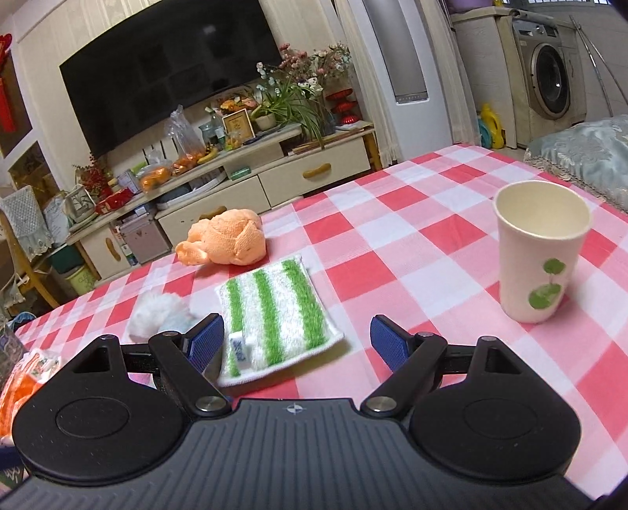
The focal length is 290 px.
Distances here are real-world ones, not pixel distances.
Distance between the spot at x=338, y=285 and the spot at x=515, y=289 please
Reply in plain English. distance from the spot at x=338, y=285 to the spot at x=515, y=289 is roughly 0.15 m
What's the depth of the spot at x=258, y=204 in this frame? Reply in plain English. Relative to the camera, the spot at x=258, y=204 sits at a depth of 1.28 m.
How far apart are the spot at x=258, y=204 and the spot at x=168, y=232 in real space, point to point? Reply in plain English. The spot at x=168, y=232 lies at a distance from the spot at x=258, y=204 of about 0.44 m.
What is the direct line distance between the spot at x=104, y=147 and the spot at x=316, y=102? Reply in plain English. The spot at x=316, y=102 lies at a distance from the spot at x=104, y=147 of about 1.11 m.
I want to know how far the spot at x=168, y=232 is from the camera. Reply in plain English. The scene depth at the spot at x=168, y=232 is 1.26 m.
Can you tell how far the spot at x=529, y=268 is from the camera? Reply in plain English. The camera sees the spot at x=529, y=268 at a depth of 0.12 m.
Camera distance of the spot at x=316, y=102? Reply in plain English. The depth of the spot at x=316, y=102 is 1.22 m.
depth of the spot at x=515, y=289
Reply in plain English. In this image, the depth of the spot at x=515, y=289 is roughly 0.14 m.
